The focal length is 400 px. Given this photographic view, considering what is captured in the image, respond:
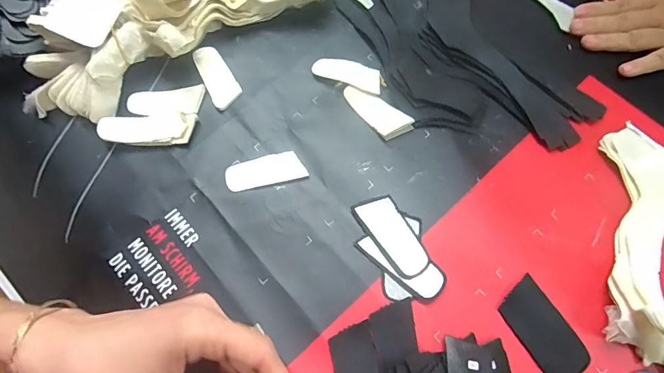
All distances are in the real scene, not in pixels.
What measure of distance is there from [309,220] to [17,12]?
0.335m

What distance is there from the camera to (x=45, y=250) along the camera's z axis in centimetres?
37.1

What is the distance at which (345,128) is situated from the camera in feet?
1.212

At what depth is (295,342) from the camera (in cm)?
30.8

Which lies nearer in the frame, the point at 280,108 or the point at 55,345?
the point at 55,345

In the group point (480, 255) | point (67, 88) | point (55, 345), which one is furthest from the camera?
point (67, 88)

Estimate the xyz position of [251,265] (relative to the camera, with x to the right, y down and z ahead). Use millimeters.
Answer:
(-66, 65, 328)

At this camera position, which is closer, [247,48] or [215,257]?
[215,257]

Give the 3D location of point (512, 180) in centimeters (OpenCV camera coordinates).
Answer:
(15.5, -0.5, 34.6)

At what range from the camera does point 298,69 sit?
1.272ft

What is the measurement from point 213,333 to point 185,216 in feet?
0.498

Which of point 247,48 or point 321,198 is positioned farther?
point 247,48

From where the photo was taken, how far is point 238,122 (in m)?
0.375

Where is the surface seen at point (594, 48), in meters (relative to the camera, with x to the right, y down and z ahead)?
(0.249, -0.131, 0.382)

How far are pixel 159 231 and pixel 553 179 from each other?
339 millimetres

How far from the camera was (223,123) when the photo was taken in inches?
14.79

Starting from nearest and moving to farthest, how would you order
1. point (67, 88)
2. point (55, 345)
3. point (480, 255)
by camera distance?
point (55, 345)
point (480, 255)
point (67, 88)

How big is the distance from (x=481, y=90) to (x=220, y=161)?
24.7cm

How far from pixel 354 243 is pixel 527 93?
0.209 m

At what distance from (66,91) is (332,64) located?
243 millimetres

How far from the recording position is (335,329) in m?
0.308

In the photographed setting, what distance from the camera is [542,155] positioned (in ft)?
1.157

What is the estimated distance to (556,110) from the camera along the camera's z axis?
14.25 inches
